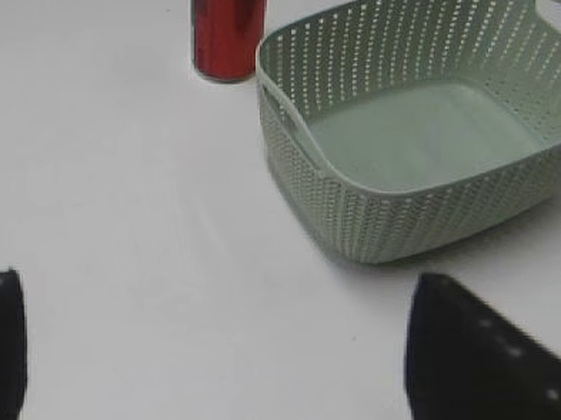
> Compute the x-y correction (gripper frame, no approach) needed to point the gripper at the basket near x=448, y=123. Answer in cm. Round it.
Right: 17 centimeters / down: 10 centimeters
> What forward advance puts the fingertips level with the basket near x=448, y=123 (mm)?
384 millimeters
